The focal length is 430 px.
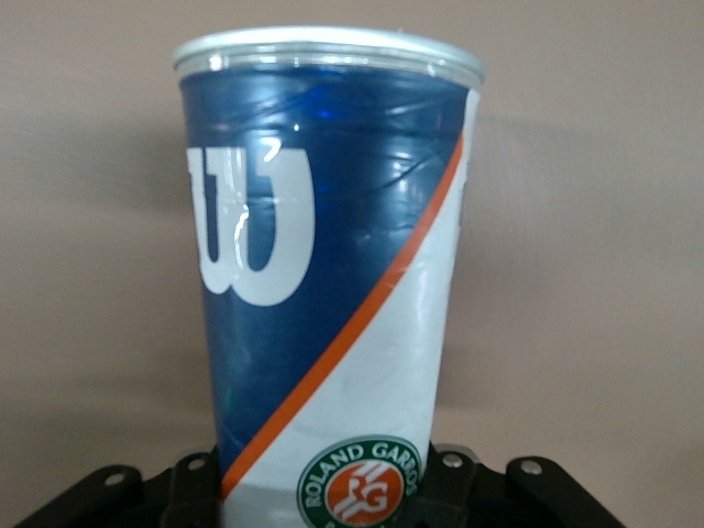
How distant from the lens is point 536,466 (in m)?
0.11

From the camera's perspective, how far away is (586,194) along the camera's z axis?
0.16 meters

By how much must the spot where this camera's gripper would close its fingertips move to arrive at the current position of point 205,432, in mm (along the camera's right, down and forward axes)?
(-56, 15, 27)

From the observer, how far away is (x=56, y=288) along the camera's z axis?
17.5 centimetres

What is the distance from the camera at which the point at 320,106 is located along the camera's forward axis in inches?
3.18

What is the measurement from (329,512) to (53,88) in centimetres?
17.2

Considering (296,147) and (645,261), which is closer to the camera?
(296,147)

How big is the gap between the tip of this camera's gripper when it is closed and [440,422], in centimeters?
5.5

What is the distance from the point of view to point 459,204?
0.10 metres

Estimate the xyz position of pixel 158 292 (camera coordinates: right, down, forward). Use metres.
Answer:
(-0.081, 0.011, 0.175)

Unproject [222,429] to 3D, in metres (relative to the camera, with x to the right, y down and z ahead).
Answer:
(-0.033, 0.041, 0.105)

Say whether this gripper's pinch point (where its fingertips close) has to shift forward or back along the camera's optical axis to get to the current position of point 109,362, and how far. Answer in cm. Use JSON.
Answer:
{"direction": "forward", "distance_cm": 1.9}

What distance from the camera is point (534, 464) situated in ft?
0.36

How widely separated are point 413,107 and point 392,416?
0.07 m

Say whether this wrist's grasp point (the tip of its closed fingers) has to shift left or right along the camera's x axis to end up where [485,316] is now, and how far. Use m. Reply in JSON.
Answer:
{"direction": "right", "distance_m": 0.065}

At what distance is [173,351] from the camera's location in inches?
7.13

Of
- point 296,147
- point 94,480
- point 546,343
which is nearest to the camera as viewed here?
point 296,147

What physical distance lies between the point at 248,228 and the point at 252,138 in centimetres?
1.8

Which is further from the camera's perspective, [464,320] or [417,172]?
[464,320]

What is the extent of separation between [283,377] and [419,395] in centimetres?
3.3

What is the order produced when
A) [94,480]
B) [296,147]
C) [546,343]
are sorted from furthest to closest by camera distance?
[546,343], [94,480], [296,147]

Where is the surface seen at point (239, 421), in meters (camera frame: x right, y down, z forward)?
(-0.027, 0.037, 0.100)

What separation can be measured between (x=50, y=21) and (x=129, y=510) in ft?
0.54

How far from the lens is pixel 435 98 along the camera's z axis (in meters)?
0.09

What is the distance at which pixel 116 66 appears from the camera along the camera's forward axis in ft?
0.51
